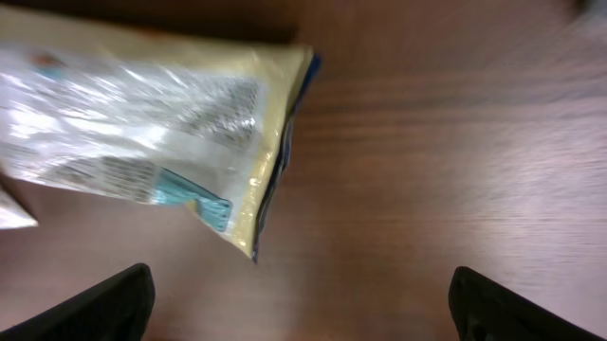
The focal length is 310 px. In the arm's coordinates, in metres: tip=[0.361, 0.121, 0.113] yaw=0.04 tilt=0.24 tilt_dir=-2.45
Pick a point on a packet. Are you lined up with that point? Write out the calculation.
Packet: pixel (146, 117)
Going straight down, the gripper lands at: (338, 120)
Gap right in the image ≈ -0.119 m
Gap up in the image ≈ 0.004 m
Image right, in the arm's axes = (cos(yaw), sin(yaw)) = (cos(0.04), sin(0.04)) = (0.999, 0.040)
Image up, in the arm's axes = (-sin(yaw), cos(yaw)) = (-0.040, 0.999)
Move = gap right * image right + gap up * image up = -0.119 * (0.999, 0.040) + 0.004 * (-0.040, 0.999) = (-0.119, -0.001) m
New position = tip + move = (0.361, 0.121) + (-0.119, -0.001) = (0.242, 0.120) m
Length of the move = sqrt((-0.119)^2 + (-0.001)^2) = 0.119 m
Lined up (within 0.02 m)? 0.119 >= 0.02, so no
